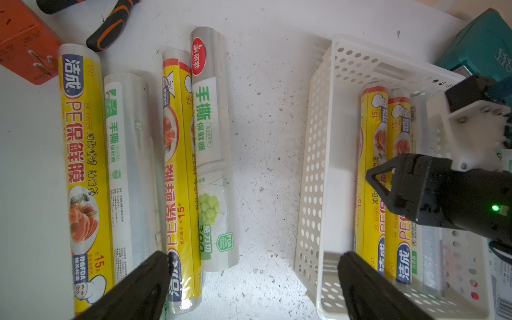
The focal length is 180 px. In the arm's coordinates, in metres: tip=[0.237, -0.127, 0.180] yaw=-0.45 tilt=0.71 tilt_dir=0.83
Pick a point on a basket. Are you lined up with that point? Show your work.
Basket: at (358, 62)
Going straight down, the gripper lands at: (230, 225)
Offset right in the image ≈ 0.193 m
Offset up in the image ≈ 0.225 m
Image right, in the arm's axes = (cos(yaw), sin(yaw)) = (cos(-0.45), sin(-0.45)) = (0.900, -0.435)
Image up, in the arm's axes = (-sin(yaw), cos(yaw)) = (0.435, 0.900)
Move = offset right × image right + offset up × image up = 0.193 × (0.900, -0.435) + 0.225 × (0.435, 0.900) = (0.272, 0.119) m
New position = tip + move = (0.237, -0.127) + (0.272, 0.119) = (0.509, -0.008) m
Length of the move = √(0.272² + 0.119²) = 0.297 m
Lined up (within 0.02 m)? 0.297 ≥ 0.02, so no
